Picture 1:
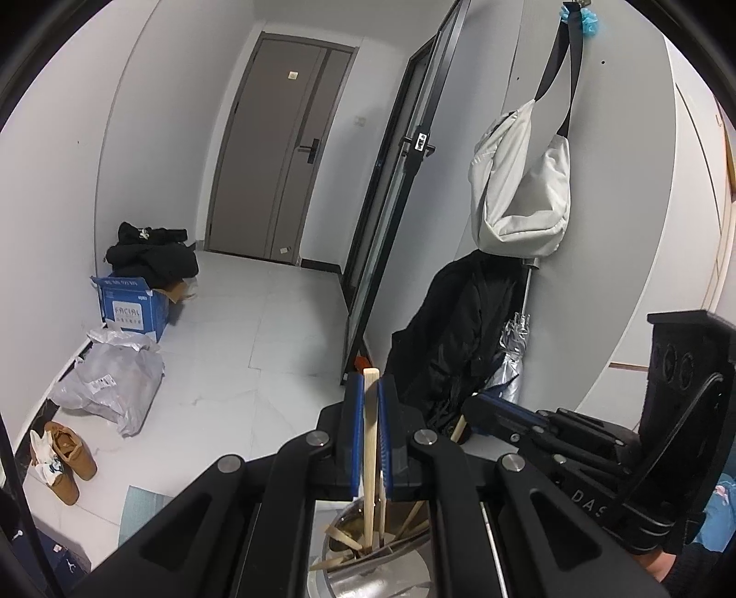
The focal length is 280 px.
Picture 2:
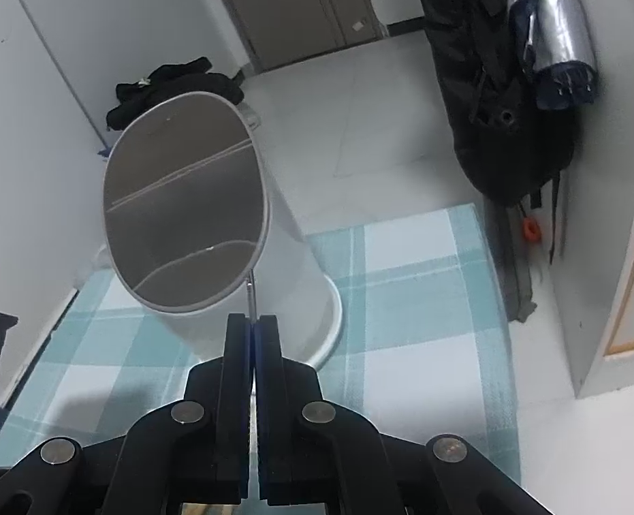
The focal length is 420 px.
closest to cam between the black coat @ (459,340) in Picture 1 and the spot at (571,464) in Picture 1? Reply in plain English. Of the black coat @ (459,340) in Picture 1 and the spot at (571,464) in Picture 1, the camera is closer to the spot at (571,464) in Picture 1.
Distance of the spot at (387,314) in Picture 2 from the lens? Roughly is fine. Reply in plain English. The spot at (387,314) in Picture 2 is at a depth of 0.3 m.
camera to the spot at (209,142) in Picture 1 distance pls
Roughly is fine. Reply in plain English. The picture puts the spot at (209,142) in Picture 1 at a depth of 1.7 m.
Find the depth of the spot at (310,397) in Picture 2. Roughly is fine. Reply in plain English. The spot at (310,397) in Picture 2 is at a depth of 0.1 m.
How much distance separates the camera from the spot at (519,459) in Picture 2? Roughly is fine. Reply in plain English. The spot at (519,459) in Picture 2 lies at roughly 0.2 m from the camera.
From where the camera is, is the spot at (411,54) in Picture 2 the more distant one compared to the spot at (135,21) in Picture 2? Yes
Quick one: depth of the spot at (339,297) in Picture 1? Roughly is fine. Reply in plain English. Along the camera's viewing axis, the spot at (339,297) in Picture 1 is 2.0 m out.
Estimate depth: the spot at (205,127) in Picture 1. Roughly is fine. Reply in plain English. The estimated depth of the spot at (205,127) in Picture 1 from the camera is 1.5 m.
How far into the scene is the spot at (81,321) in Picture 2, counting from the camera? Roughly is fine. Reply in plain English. Relative to the camera, the spot at (81,321) in Picture 2 sits at a depth of 0.4 m.
